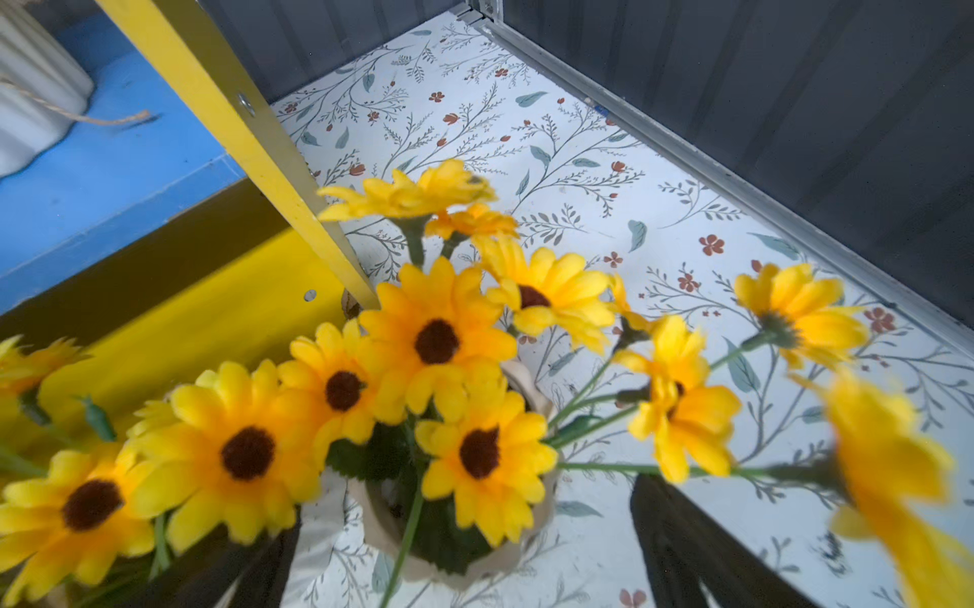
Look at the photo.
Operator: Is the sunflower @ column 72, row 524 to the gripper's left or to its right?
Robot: left
